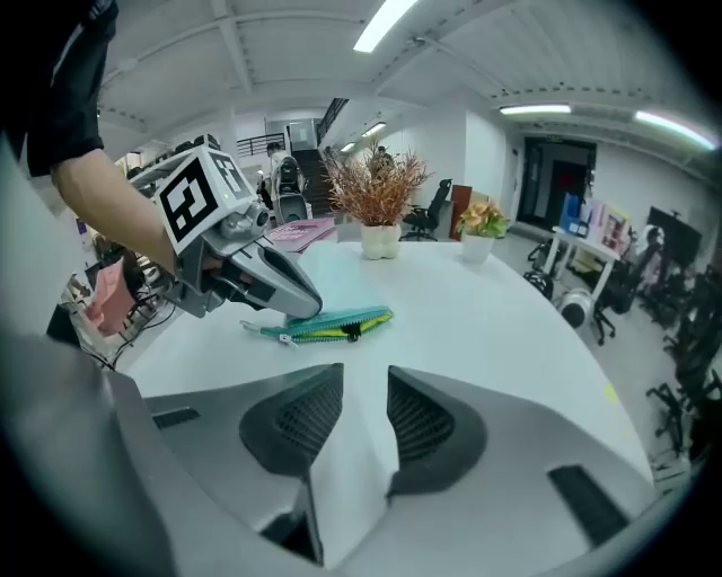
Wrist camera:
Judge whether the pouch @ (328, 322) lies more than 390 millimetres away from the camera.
No

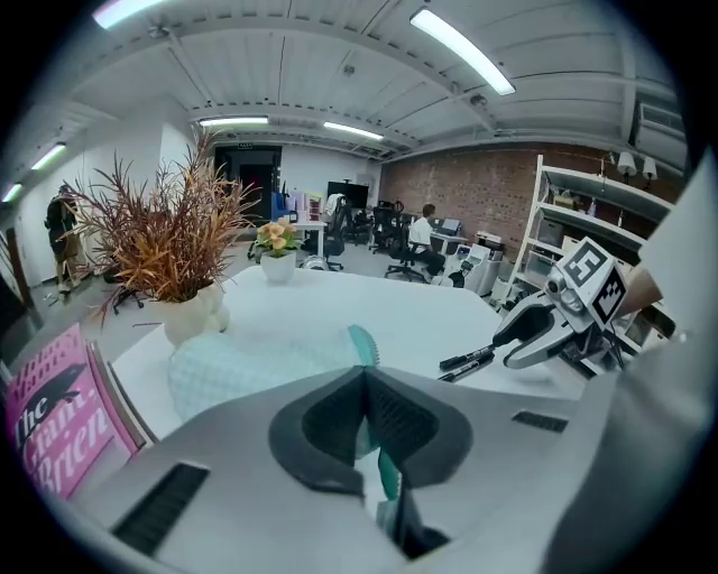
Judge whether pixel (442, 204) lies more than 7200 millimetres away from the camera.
No

